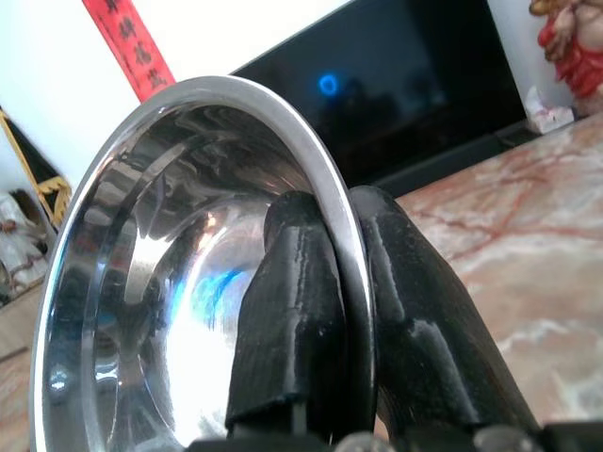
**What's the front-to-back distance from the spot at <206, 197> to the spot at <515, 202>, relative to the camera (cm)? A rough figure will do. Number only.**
38

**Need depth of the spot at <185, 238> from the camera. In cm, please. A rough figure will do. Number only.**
16

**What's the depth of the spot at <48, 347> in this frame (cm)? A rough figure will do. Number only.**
14

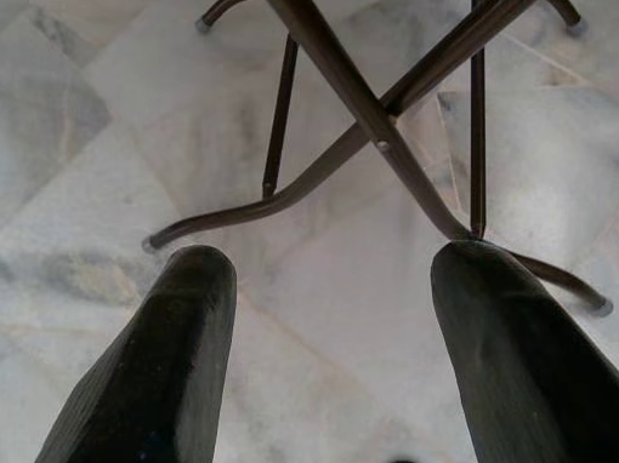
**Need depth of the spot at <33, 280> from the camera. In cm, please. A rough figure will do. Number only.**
71

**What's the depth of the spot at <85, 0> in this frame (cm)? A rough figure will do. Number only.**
90

